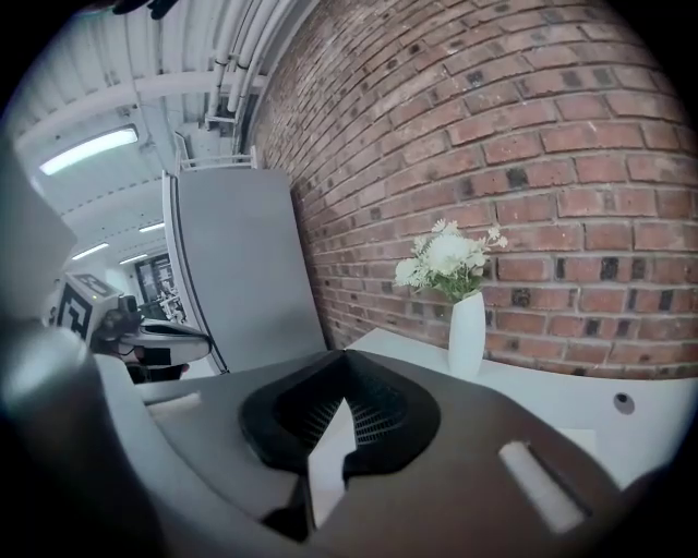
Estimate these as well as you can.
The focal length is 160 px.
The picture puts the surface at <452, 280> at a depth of 26cm.
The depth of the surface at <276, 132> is 84cm.
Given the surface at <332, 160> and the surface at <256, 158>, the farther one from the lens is the surface at <256, 158>.
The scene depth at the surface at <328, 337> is 98cm.
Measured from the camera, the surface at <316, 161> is 62cm away.
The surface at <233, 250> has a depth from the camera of 58cm.
